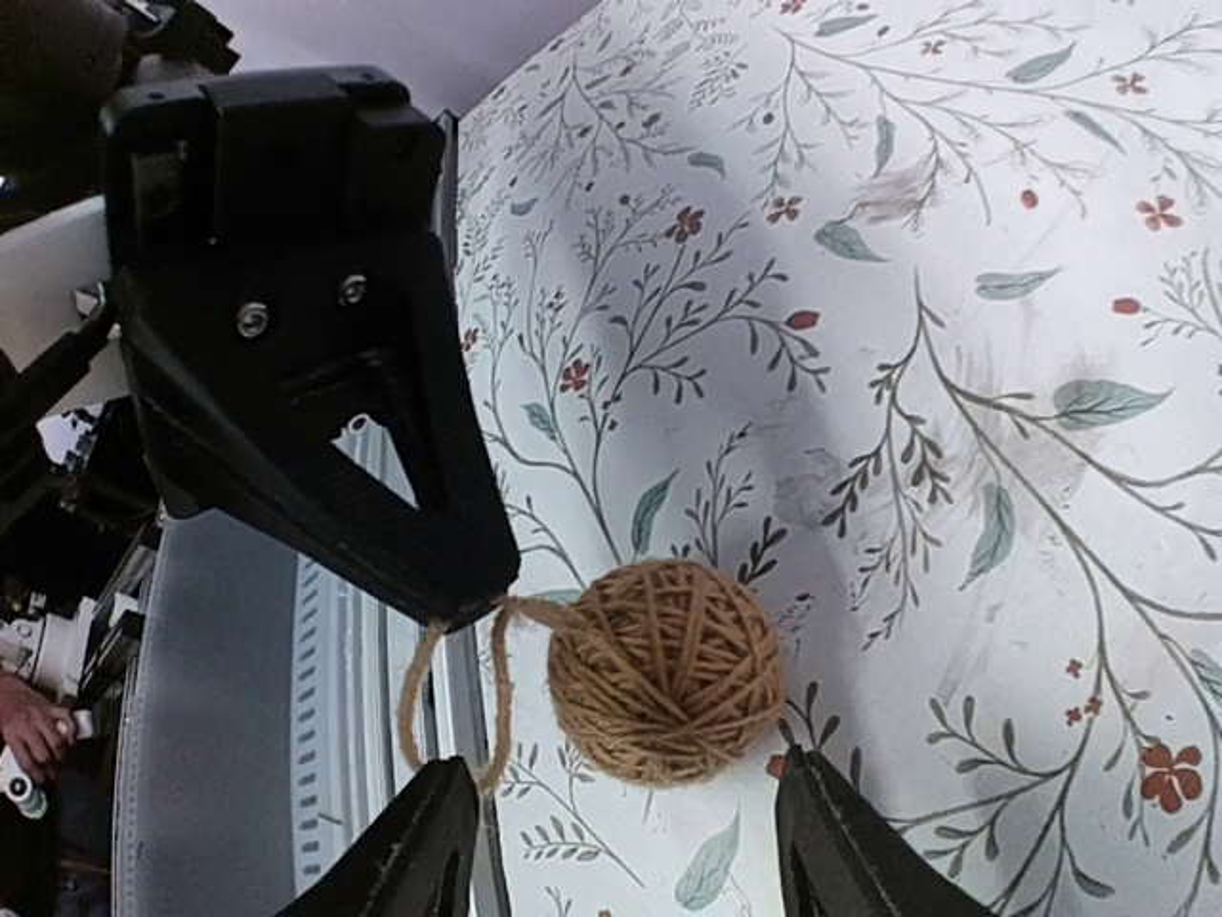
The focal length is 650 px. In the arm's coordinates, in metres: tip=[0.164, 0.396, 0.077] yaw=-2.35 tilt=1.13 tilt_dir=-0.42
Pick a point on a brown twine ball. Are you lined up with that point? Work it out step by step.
Brown twine ball: pixel (663, 658)
Where the gripper would land if lowered straight down: (793, 790)
Offset right in the picture ≈ -0.003 m
Offset up in the picture ≈ 0.026 m
Picture right, in the arm's axes = (cos(yaw), sin(yaw)) = (cos(-2.35), sin(-2.35)) = (-0.703, -0.711)
Picture up, in the arm's axes = (-sin(yaw), cos(yaw)) = (0.711, -0.703)
Move = offset right × picture right + offset up × picture up = -0.003 × (-0.703, -0.711) + 0.026 × (0.711, -0.703) = (0.021, -0.016) m
Goal = tip + move = (0.164, 0.396) + (0.021, -0.016) = (0.185, 0.380) m
Length of the move = √(0.021² + (-0.016)²) = 0.026 m
Lined up (within 0.02 m)? 0.026 ≥ 0.02, so no
